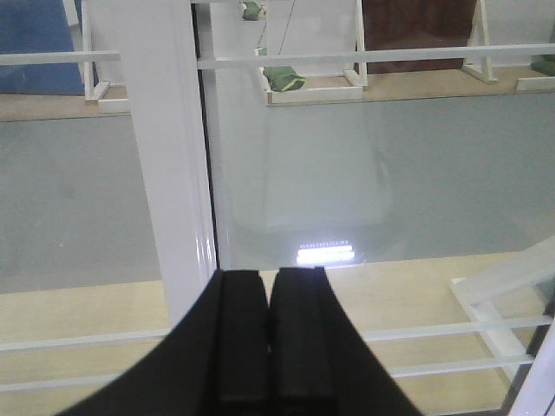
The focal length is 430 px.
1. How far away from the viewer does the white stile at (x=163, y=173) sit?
0.523m
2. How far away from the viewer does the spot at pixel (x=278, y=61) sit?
0.475m
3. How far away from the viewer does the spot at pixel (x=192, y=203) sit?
0.549m
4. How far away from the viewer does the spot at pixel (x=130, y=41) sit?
0.448m
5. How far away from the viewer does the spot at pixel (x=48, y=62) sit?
0.465m
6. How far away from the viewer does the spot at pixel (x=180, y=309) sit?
0.650m
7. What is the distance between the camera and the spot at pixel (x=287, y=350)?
0.082m
